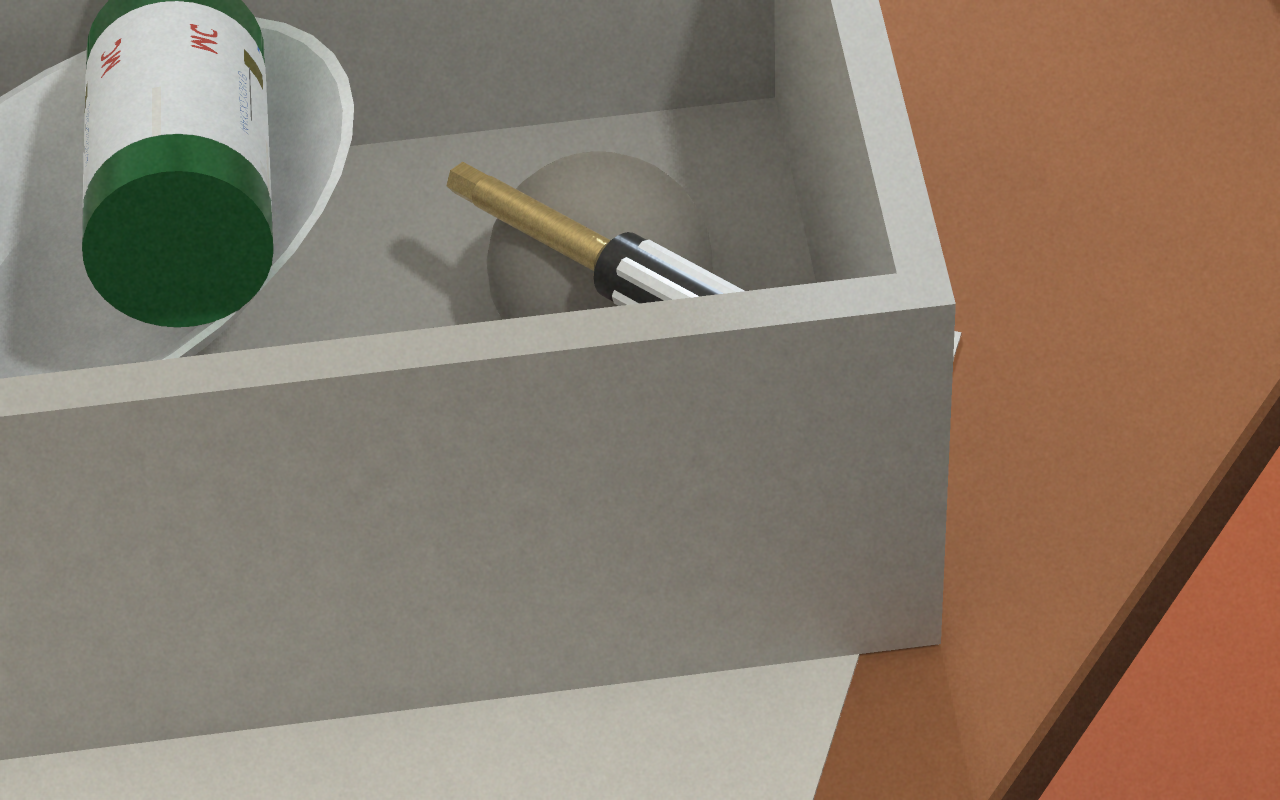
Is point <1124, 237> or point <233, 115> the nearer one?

point <233, 115>

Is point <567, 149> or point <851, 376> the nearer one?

point <851, 376>

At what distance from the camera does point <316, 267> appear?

1.018 m

